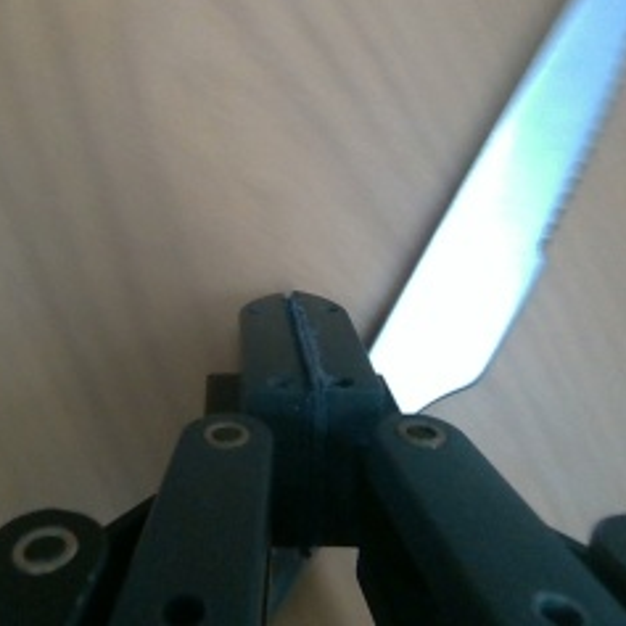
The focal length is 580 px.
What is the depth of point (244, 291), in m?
0.11
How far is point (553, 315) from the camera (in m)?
0.11
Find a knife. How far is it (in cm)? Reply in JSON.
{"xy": [519, 191], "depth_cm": 10.9}
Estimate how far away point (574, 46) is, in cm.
10.8
